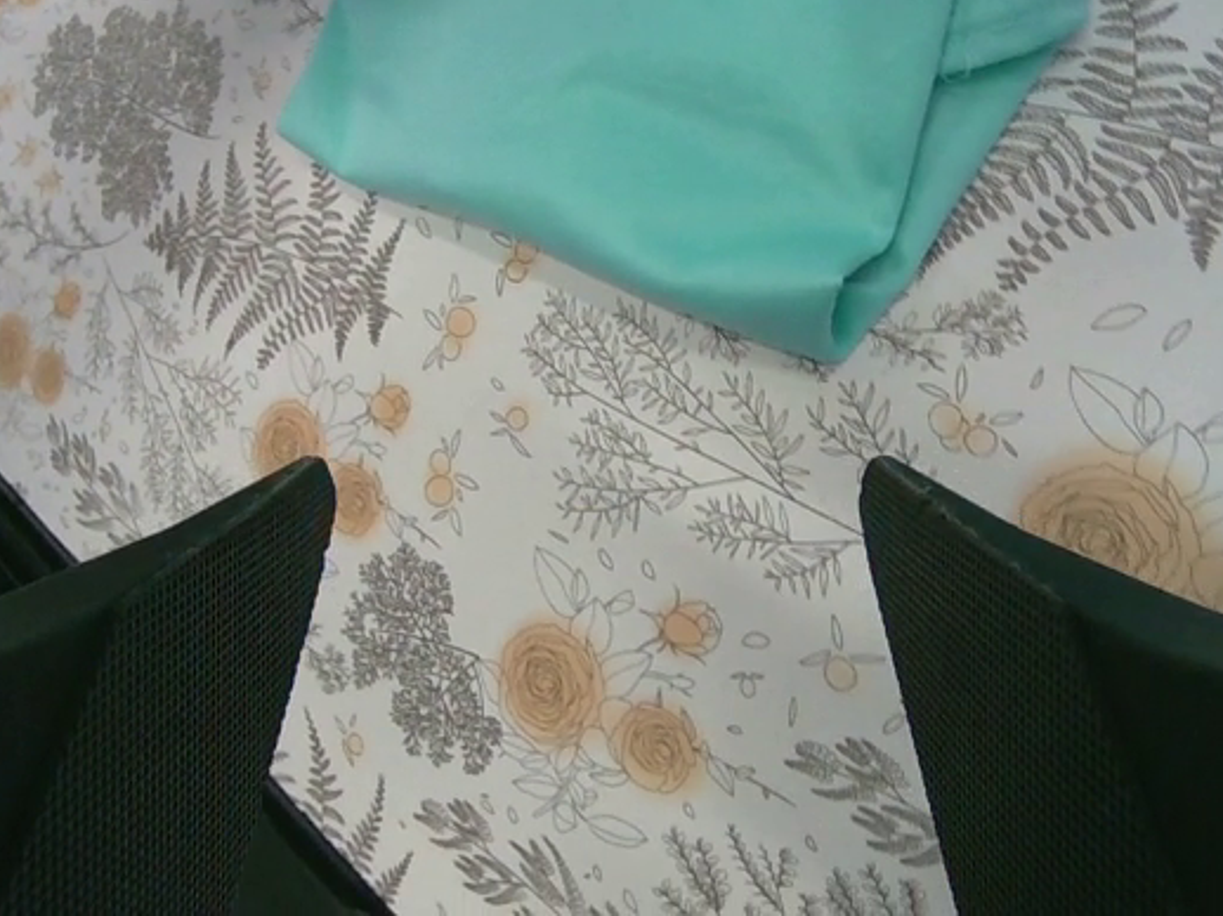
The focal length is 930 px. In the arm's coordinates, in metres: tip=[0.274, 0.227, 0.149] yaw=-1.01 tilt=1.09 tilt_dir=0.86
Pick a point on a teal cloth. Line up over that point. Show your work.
Teal cloth: pixel (709, 41)
Going straight down, the gripper lands at: (831, 481)
Offset right in the picture: about -0.025 m
Offset up in the picture: about 0.126 m
Picture right, in the arm's axes = (cos(yaw), sin(yaw)) = (cos(-1.01), sin(-1.01)) = (0.532, -0.847)
Picture up, in the arm's axes = (-sin(yaw), cos(yaw)) = (0.847, 0.532)
Move = offset right * picture right + offset up * picture up = -0.025 * (0.532, -0.847) + 0.126 * (0.847, 0.532) = (0.093, 0.088) m
Target = tip + move = (0.274, 0.227) + (0.093, 0.088) = (0.367, 0.315) m
Distance to move = sqrt(0.093^2 + 0.088^2) = 0.128 m
Lined up already (within 0.02 m)? 0.128 >= 0.02, so no
